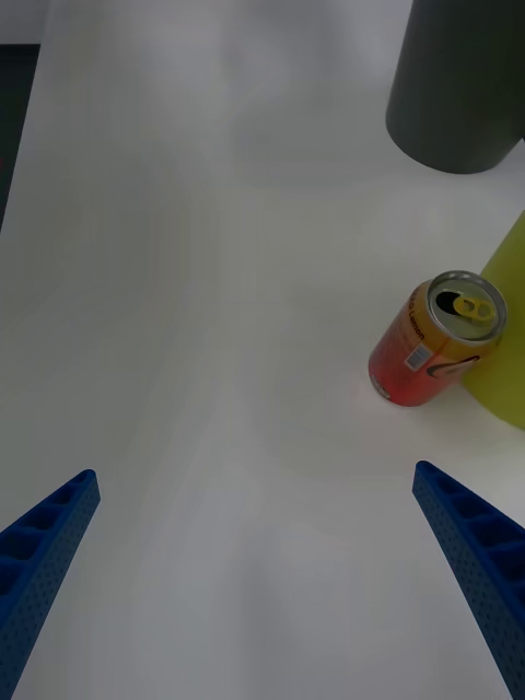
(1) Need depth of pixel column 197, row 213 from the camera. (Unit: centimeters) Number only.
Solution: 43.6
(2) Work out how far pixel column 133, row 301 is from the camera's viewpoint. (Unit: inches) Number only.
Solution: 15.1
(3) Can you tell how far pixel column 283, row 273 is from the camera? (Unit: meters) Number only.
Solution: 0.417
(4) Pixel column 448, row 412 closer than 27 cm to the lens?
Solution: No.
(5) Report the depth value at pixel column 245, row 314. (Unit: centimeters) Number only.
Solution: 39.2
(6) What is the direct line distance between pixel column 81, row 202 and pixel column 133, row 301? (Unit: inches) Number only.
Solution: 5.3
